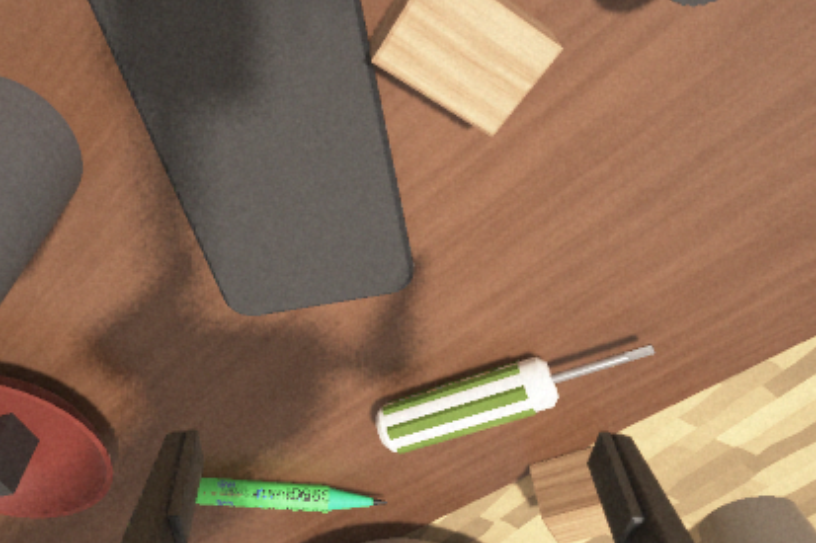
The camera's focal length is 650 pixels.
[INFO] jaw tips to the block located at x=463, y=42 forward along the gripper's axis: 100 millimeters
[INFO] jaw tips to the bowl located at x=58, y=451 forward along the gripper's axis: 120 millimeters
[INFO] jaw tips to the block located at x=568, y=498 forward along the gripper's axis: 95 millimeters
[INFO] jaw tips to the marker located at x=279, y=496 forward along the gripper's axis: 112 millimeters
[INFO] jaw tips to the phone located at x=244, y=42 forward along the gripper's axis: 114 millimeters
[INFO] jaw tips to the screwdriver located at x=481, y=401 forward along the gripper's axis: 101 millimeters
